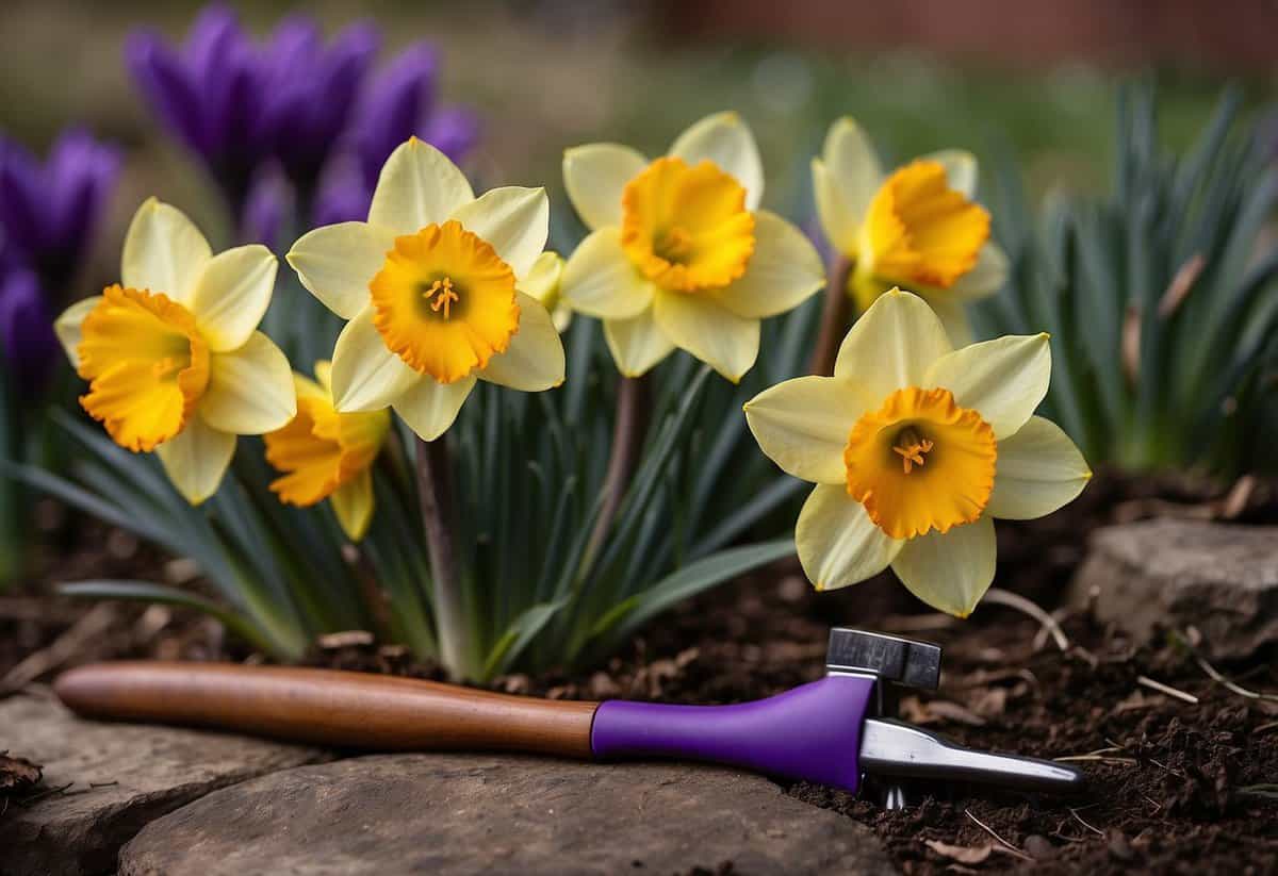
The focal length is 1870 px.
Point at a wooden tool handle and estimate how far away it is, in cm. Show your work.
Location: (330, 708)
Edges: (58, 684), (587, 730)
Size in the image = √((587 − 58)² + (730 − 684)²) = 531 px
True size ≈ 15.3 cm
Distance = focal length × true size ÷ size in the image = 1870 × 15.3 ÷ 531 = 53.9 cm
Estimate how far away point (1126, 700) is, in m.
0.55
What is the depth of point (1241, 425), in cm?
66.2
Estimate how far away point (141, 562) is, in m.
0.75
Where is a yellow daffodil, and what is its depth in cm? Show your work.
Location: (916, 452)
Edges: (788, 473), (1060, 429)
Size in the image = √((1060 − 788)² + (473 − 429)²) = 276 px
True size ≈ 7.2 cm
Distance = focal length × true size ÷ size in the image = 1870 × 7.2 ÷ 276 = 48.8 cm
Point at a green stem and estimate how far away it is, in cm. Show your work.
Location: (442, 556)
Edges: (427, 441), (458, 678)
Size in the image = √((458 − 427)² + (678 − 441)²) = 239 px
True size ≈ 7.0 cm
Distance = focal length × true size ÷ size in the image = 1870 × 7.0 ÷ 239 = 54.8 cm
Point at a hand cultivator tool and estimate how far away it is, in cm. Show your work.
Location: (570, 728)
Edges: (64, 690), (1076, 774)
Size in the image = √((1076 − 64)² + (774 − 690)²) = 1015 px
True size ≈ 27.6 cm
Distance = focal length × true size ÷ size in the image = 1870 × 27.6 ÷ 1015 = 50.8 cm
